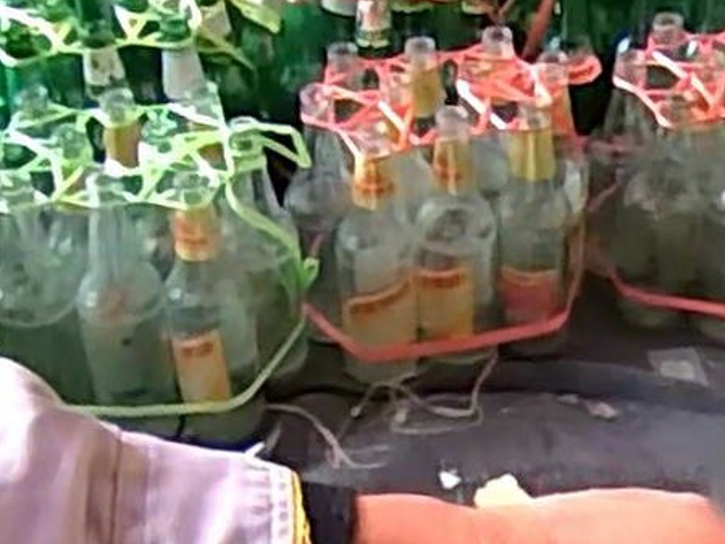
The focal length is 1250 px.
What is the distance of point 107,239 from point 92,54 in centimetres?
18.7

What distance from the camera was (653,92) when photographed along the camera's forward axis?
1.056m

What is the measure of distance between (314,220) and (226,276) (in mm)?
113

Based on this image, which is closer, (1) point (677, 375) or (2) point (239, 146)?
(2) point (239, 146)

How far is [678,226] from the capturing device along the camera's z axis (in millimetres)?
1102

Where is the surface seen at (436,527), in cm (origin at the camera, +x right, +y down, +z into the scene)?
(2.5, 8.4, 41.9)

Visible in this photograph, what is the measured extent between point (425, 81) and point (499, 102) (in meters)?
0.076

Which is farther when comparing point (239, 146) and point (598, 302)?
point (598, 302)

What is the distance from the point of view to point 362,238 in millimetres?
1083

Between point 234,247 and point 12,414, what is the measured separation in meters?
0.639

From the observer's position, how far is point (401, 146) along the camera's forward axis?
1.028 meters

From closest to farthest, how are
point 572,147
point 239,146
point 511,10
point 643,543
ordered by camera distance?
point 643,543 → point 239,146 → point 572,147 → point 511,10

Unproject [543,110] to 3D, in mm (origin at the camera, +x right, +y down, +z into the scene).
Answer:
(152, -136, 1037)

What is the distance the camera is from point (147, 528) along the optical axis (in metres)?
0.392

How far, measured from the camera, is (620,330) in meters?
1.219

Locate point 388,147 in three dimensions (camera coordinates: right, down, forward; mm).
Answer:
(21, -102, 1017)

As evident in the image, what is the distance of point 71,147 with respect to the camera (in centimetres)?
103.6

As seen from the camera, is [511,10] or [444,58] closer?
[444,58]

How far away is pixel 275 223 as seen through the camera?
1.071 m

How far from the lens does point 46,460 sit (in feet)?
1.291

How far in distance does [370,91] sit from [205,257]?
0.211 metres

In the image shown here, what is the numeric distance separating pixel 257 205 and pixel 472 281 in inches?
8.08

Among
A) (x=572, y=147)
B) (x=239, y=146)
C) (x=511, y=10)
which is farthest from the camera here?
(x=511, y=10)
